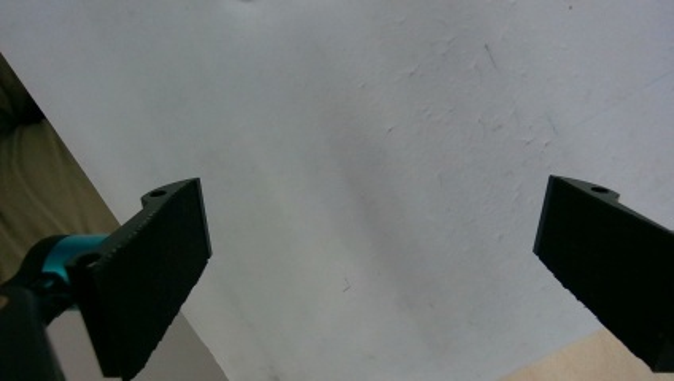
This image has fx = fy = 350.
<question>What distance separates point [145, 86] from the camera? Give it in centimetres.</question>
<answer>It's roughly 19.7 cm from the lens.</answer>
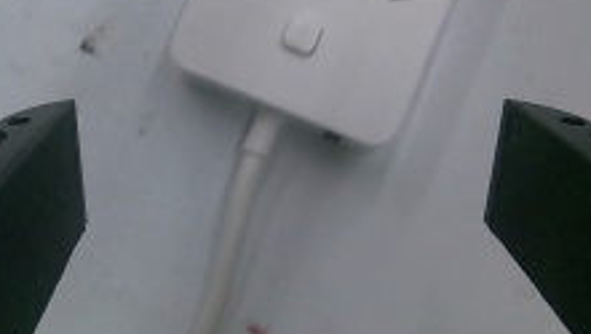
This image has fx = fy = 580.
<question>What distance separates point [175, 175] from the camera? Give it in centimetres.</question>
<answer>It's roughly 23.2 cm from the lens.</answer>
